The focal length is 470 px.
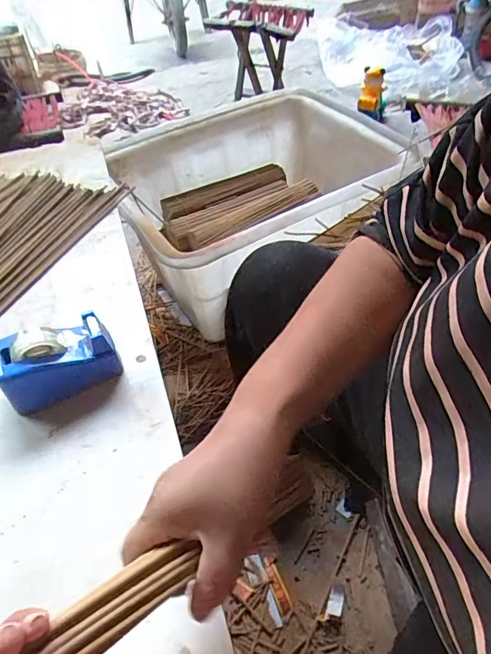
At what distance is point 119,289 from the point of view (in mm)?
529

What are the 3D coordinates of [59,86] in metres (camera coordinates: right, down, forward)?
(-0.746, -0.965, 1.901)

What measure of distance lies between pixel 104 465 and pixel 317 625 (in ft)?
1.561

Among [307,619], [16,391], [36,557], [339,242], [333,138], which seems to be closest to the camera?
[36,557]

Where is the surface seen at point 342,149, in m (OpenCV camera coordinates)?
(0.212, -0.386, 1.023)

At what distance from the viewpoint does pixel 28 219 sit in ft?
1.895

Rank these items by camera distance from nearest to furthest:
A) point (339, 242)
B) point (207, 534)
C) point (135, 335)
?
point (207, 534) < point (135, 335) < point (339, 242)

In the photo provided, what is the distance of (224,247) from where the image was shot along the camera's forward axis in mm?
761

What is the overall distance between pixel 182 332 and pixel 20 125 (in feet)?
2.139

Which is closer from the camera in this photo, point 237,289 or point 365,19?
point 237,289

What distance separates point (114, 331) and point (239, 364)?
0.151 meters

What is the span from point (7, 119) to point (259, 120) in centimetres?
59.2

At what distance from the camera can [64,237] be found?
583mm

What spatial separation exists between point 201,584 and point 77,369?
23.5 centimetres

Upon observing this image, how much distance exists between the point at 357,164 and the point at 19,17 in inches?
66.37

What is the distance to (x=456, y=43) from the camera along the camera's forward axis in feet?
6.225

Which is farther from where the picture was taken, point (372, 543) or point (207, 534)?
point (372, 543)

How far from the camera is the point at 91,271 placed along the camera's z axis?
555mm

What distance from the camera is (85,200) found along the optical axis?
62.4cm

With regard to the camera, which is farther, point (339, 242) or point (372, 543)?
point (339, 242)

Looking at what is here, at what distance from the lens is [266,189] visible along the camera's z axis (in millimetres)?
1080

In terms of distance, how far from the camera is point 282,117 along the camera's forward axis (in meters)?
1.113

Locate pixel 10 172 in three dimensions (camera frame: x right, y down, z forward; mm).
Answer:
(-346, -228, 697)
